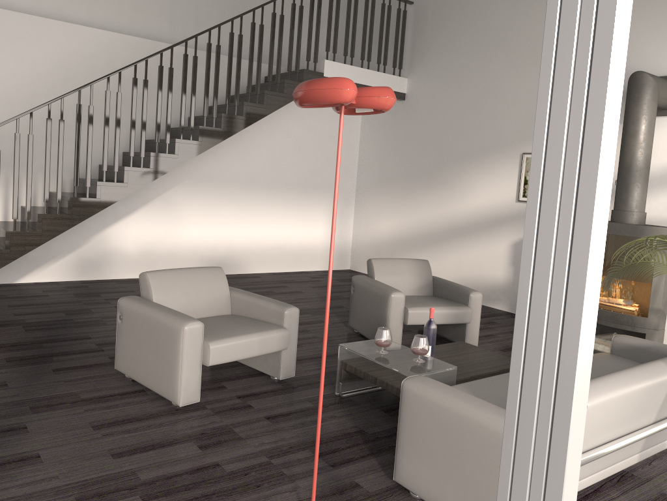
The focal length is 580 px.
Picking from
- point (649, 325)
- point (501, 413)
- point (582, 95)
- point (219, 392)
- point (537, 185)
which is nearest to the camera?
point (582, 95)

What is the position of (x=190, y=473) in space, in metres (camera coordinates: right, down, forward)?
(-0.68, 1.16, 2.73)

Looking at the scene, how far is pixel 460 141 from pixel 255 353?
493 cm

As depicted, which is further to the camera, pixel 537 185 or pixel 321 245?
pixel 321 245

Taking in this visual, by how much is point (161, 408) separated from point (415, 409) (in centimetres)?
165

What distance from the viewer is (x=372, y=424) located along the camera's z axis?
3.45 metres

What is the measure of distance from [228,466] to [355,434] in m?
0.79

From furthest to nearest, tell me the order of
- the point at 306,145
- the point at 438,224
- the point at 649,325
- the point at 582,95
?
the point at 306,145 > the point at 438,224 > the point at 649,325 > the point at 582,95

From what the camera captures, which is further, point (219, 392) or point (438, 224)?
point (438, 224)

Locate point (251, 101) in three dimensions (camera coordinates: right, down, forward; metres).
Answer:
(-1.04, -1.61, 7.36)

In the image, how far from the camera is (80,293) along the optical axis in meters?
6.29

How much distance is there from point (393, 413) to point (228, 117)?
4364mm

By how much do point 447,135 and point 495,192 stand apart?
1132 millimetres

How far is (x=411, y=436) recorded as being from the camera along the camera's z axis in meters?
2.63

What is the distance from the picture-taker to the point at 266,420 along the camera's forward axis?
11.1 ft

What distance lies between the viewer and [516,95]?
22.9ft

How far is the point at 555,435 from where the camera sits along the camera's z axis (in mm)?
1171

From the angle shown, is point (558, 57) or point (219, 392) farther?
point (219, 392)

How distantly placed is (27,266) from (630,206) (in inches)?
252

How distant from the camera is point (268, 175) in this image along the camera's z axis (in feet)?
27.6

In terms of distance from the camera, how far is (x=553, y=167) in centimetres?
118

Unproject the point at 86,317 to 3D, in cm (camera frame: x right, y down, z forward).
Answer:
(-229, 83, 535)

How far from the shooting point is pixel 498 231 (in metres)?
7.16
